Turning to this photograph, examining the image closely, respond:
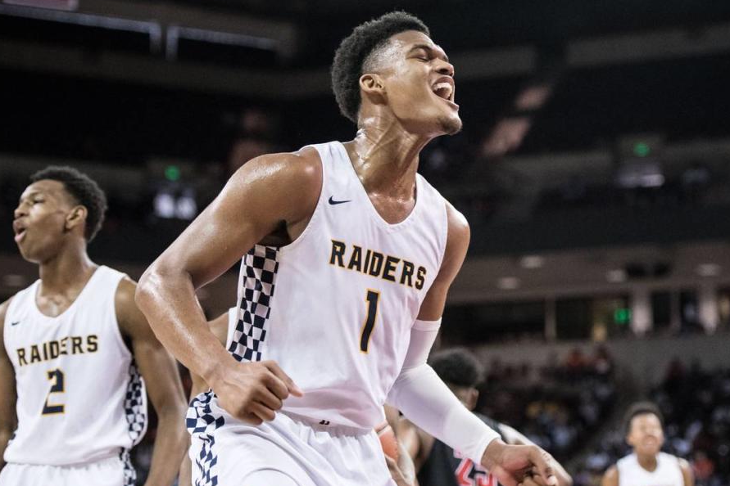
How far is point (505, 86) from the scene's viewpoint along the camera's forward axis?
27.2 metres

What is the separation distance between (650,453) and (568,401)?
1299cm

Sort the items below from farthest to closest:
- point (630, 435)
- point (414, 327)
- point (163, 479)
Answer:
point (630, 435)
point (163, 479)
point (414, 327)

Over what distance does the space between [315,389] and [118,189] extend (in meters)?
23.1

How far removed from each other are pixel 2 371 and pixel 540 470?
2504mm

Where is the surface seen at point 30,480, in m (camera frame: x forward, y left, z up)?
(4.03, 1.31, -0.93)

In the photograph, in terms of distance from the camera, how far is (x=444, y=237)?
10.3ft

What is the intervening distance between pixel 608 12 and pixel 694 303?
7820 millimetres

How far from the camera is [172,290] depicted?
8.28 feet

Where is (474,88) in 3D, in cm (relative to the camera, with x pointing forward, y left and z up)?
(2741, -292, 410)

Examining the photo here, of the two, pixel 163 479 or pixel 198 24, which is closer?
pixel 163 479

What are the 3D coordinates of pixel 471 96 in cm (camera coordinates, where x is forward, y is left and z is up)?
(2740, -283, 391)

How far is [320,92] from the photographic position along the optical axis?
28.0 meters

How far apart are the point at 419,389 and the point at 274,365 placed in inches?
41.7

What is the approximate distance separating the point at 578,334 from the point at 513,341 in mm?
1624

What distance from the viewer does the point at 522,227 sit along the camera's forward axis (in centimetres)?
2159

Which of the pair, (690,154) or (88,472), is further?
(690,154)

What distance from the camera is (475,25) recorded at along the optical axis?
27734mm

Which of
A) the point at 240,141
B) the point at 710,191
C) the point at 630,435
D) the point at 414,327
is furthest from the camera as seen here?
the point at 240,141

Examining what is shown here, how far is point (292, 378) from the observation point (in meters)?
2.75

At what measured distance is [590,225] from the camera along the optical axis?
21.2m

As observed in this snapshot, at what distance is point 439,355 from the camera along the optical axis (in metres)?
5.83

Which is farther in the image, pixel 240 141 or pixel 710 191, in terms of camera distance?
pixel 240 141
